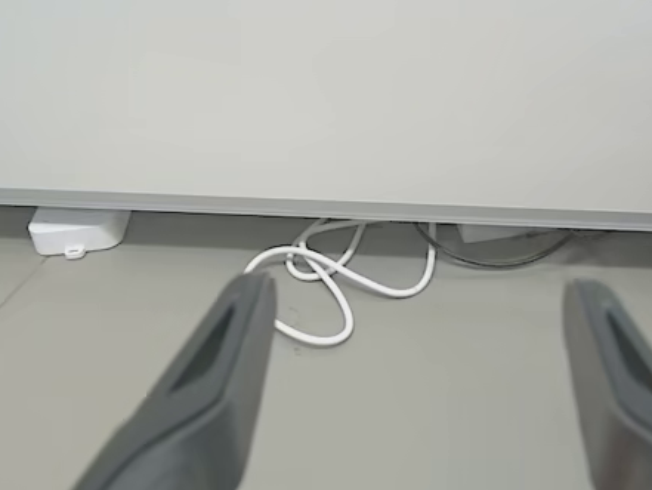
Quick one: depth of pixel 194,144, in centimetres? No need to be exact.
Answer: 71 centimetres or so.
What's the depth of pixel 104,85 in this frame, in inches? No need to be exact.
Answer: Looks like 27 inches.
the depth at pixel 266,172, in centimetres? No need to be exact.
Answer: The camera is 70 centimetres from pixel 266,172.
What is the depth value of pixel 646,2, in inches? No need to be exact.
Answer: 20 inches from the camera.
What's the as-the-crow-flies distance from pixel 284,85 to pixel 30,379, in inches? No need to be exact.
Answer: 14 inches or so.
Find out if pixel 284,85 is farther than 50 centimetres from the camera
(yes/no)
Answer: Yes
